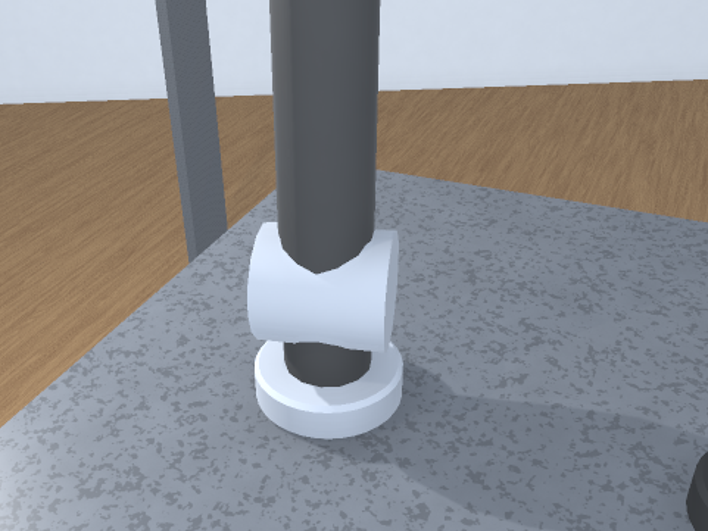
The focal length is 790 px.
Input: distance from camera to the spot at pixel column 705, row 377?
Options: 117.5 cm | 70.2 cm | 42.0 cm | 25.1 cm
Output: 70.2 cm
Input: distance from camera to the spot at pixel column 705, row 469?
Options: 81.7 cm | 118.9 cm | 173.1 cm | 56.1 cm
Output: 56.1 cm
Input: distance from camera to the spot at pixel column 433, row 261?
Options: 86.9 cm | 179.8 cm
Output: 86.9 cm
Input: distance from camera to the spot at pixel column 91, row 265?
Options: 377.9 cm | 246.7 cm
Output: 246.7 cm
